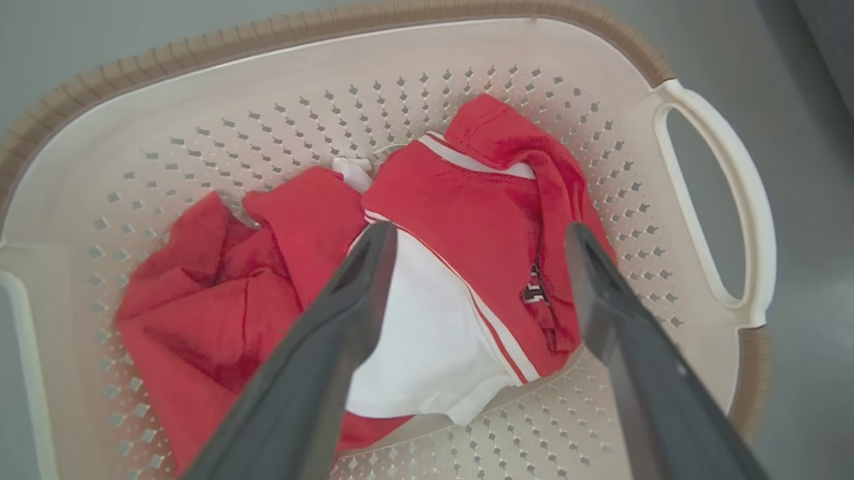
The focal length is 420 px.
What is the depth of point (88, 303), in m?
0.185
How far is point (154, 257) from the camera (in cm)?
22.7
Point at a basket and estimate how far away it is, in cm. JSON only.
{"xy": [207, 115], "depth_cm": 19.6}
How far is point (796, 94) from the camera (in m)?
0.393
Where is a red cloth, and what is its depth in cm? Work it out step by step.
Location: (222, 289)
Opposite edges: (146, 389), (312, 168)
Size in pixels = √((312 − 146)² + (389 − 168)²) = 276 px
Real size ≈ 15.0 cm
Distance from the camera = focal length × real size ÷ size in pixels = 420 × 15.0 ÷ 276 = 22.8 cm
